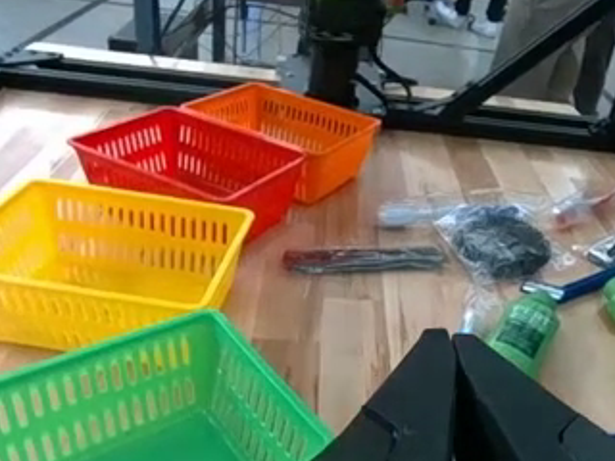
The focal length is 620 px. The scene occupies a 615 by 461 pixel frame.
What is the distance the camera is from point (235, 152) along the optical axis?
0.564 m

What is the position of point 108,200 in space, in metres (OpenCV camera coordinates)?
(-0.133, -0.019, 0.447)

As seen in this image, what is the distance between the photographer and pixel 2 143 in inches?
25.24

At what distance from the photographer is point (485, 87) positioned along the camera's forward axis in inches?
29.06

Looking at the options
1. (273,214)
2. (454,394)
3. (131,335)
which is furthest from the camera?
(273,214)

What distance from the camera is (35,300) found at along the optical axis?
1.182 feet

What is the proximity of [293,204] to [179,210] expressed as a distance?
0.155 m

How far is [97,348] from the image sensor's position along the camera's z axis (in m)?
0.303

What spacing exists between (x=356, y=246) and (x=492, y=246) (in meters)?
0.116

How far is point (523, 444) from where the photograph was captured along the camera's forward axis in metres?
0.063

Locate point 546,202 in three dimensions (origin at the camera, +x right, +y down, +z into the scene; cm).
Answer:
(24.3, -2.9, 61.0)

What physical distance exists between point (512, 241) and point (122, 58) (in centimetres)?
57.9

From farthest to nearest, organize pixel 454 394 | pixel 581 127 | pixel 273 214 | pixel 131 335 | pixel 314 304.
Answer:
pixel 581 127, pixel 273 214, pixel 314 304, pixel 131 335, pixel 454 394

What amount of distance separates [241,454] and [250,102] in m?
0.430

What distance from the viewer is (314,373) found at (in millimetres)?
382

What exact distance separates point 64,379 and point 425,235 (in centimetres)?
33.1

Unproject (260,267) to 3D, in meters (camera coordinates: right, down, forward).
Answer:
(-0.034, 0.029, 0.481)

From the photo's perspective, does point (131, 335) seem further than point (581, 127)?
No

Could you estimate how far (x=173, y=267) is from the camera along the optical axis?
1.496 feet

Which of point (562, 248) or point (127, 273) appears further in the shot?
point (562, 248)

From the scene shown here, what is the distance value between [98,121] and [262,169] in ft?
0.807

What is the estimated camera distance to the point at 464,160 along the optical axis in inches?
27.38

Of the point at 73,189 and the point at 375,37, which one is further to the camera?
the point at 375,37
